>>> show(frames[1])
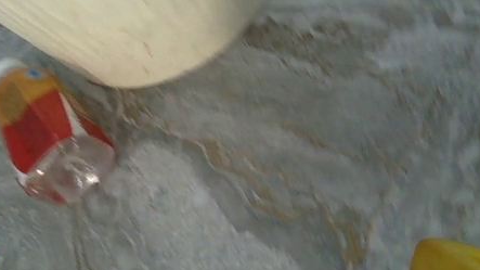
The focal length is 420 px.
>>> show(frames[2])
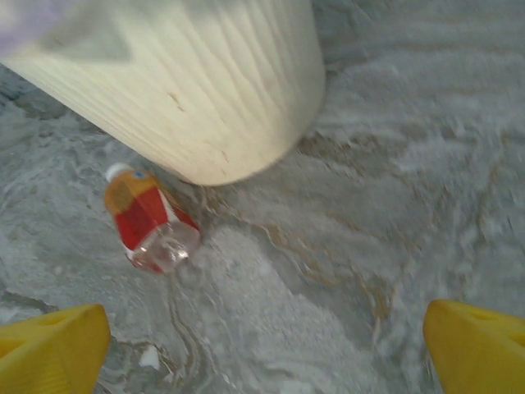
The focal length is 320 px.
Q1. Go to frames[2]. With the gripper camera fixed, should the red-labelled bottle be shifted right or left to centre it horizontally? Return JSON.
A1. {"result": "right"}

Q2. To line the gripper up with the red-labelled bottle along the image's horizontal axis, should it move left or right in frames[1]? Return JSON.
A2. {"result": "left"}

